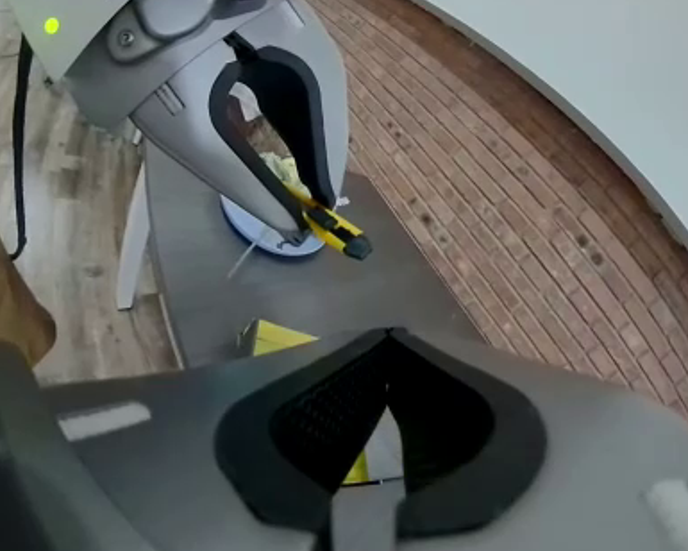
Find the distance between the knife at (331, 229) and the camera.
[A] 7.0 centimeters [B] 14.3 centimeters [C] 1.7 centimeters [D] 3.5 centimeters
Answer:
[B]
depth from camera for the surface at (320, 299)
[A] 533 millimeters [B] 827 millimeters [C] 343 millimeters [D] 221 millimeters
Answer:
[A]
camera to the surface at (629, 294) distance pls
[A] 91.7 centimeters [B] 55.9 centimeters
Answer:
[B]
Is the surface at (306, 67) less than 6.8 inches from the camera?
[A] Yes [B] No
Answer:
[A]
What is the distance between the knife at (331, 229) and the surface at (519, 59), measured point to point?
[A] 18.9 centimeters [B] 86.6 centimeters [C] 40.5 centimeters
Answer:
[B]
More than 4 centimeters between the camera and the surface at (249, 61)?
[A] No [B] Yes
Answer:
[B]
